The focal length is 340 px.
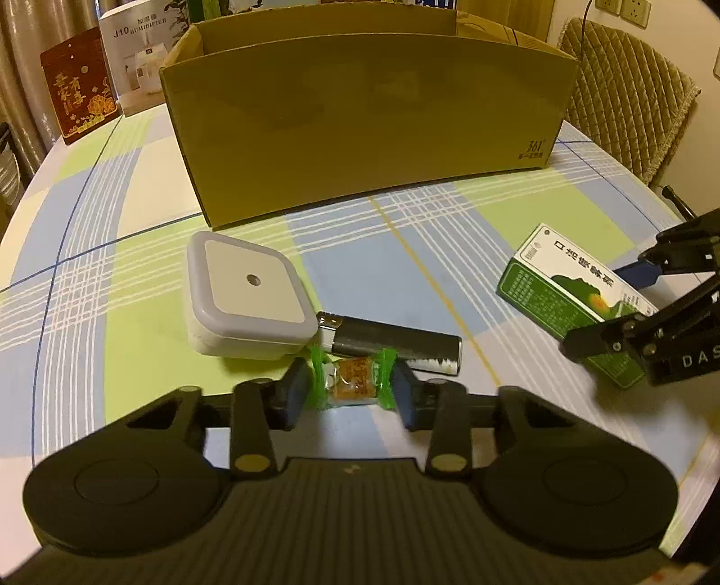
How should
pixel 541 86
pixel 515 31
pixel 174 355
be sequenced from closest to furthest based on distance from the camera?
pixel 174 355, pixel 541 86, pixel 515 31

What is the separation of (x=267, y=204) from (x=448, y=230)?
13.4 cm

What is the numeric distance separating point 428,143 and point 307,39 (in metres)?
0.12

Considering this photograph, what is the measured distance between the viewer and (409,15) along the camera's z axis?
1.010 feet

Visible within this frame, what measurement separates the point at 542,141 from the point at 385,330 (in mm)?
254

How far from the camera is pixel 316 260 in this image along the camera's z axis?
0.22 meters

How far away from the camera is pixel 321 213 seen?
248mm

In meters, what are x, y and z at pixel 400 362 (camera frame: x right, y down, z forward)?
(0.020, 0.032, 0.138)

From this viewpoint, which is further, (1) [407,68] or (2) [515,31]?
(2) [515,31]

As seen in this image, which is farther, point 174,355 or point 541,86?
point 541,86

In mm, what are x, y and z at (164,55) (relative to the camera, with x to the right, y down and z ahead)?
(-276, -340, 349)

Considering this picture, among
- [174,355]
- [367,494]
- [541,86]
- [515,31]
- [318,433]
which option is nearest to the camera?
[367,494]

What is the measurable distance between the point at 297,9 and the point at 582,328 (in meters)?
0.40

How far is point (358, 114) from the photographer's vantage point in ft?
0.65

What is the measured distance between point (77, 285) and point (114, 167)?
181 millimetres

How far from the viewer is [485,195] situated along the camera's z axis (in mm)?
267

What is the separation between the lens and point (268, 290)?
161 mm

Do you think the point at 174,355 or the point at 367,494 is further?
the point at 174,355

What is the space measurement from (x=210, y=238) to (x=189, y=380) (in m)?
0.08

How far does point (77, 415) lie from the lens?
142mm

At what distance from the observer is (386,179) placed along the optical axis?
25.5 centimetres

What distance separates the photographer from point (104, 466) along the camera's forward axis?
0.156 ft

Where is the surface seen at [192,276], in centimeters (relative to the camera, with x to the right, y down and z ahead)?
(-7.1, -0.4, 13.7)
